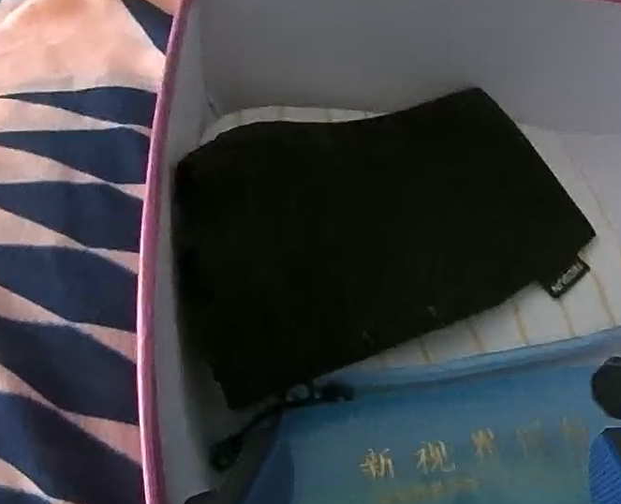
more remote of pixel (x=192, y=256) and pixel (x=536, y=298) ... Pixel (x=536, y=298)
closer one (pixel (x=580, y=386), pixel (x=39, y=114)) ... Pixel (x=580, y=386)
depth of pixel (x=236, y=357) ... 15.8cm
pixel (x=52, y=447) depth (from camera) ... 18.8cm
pixel (x=382, y=170) z-depth ... 22.2cm
spatial distance pixel (x=39, y=114) to pixel (x=382, y=170) ... 19.8cm
